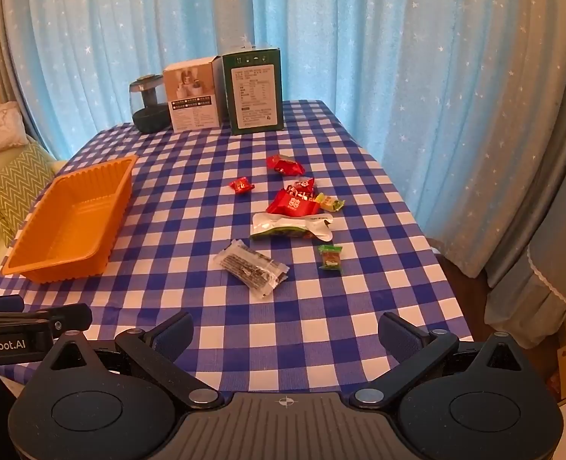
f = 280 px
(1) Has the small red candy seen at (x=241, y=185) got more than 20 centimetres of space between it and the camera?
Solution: Yes.
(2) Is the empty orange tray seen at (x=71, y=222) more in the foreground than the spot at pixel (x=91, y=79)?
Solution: Yes.
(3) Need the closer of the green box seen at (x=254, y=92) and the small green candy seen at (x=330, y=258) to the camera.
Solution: The small green candy.
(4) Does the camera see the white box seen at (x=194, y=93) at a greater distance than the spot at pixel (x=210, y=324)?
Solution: Yes.
